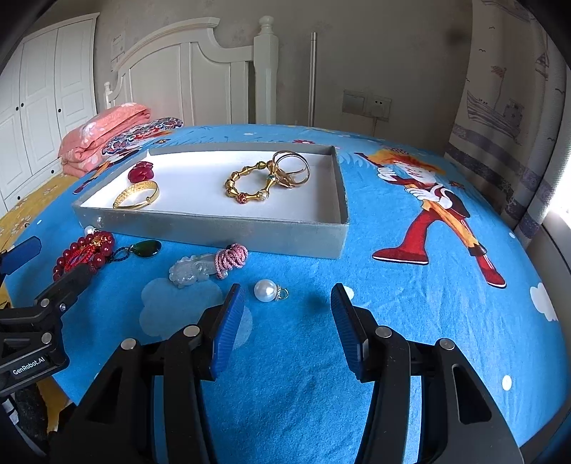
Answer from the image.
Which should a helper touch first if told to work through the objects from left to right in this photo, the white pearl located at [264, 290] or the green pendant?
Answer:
The green pendant.
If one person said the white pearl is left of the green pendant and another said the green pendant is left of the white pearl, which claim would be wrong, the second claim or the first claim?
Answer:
The first claim.
